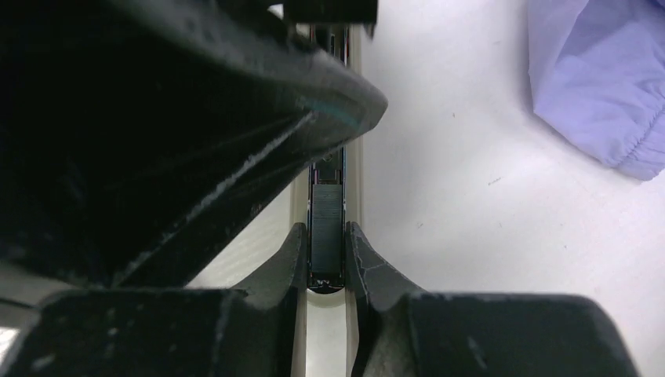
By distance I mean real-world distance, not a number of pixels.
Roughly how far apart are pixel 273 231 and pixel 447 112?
105 millimetres

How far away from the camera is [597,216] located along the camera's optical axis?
0.163 metres

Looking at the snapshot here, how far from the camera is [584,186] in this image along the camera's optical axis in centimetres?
16.5

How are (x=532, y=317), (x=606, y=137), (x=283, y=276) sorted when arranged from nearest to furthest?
(x=532, y=317)
(x=283, y=276)
(x=606, y=137)

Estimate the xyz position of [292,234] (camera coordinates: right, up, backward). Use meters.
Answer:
(-0.014, -0.016, -0.123)

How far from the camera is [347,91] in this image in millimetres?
70

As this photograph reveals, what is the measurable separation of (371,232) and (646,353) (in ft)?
0.451

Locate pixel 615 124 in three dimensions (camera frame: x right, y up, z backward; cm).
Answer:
(13.0, 3.0, -15.3)

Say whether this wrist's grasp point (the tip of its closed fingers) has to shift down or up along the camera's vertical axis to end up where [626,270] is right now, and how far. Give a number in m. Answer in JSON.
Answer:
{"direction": "down", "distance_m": 0.022}

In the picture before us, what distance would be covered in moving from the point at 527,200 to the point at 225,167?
15.5 centimetres

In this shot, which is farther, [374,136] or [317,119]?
[374,136]

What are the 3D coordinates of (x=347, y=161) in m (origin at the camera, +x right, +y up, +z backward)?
(0.007, 0.012, -0.141)

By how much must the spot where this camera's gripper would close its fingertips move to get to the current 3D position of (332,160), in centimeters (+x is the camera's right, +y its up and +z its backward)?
(0.2, 2.9, 1.1)

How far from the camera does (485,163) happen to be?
16.8 cm

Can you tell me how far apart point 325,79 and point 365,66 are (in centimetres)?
12.2

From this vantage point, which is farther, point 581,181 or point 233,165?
point 581,181

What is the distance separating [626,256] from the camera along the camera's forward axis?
161 mm

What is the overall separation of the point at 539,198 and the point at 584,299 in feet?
0.498

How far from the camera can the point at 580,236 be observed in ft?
0.533

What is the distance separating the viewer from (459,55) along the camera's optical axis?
0.573 ft

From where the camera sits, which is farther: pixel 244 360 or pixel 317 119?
pixel 317 119

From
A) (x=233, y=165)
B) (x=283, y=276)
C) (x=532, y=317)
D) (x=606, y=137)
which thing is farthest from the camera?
(x=606, y=137)

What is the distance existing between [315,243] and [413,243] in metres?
0.053

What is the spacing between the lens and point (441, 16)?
0.177 metres

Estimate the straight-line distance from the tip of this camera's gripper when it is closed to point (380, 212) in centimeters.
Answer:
3.1

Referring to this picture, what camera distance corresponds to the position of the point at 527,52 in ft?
0.572

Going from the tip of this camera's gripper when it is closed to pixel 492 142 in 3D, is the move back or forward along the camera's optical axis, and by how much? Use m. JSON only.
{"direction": "forward", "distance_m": 0.019}
